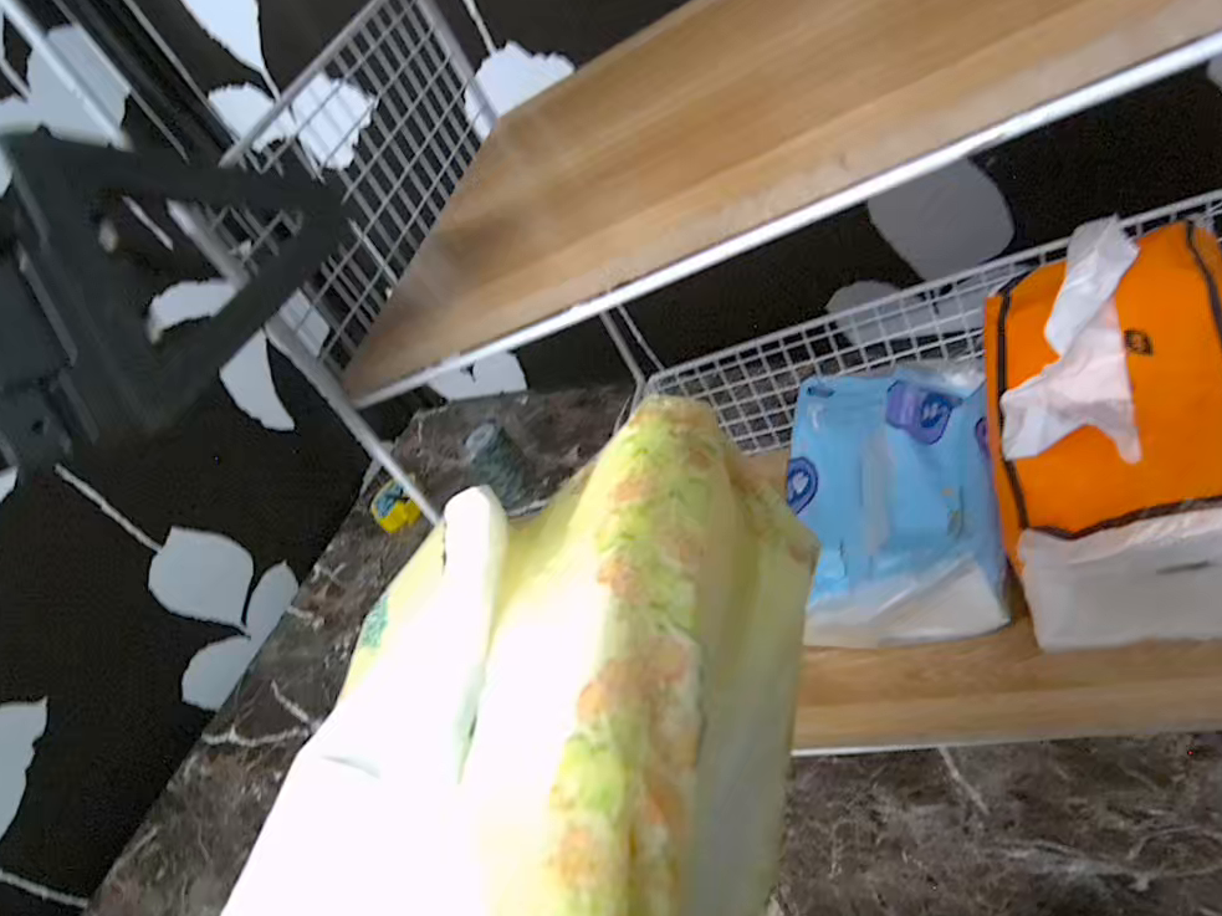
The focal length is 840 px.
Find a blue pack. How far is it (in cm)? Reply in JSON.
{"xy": [893, 492], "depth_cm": 37.8}
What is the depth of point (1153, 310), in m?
0.33
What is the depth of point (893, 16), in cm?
22.3
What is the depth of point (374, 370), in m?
0.28
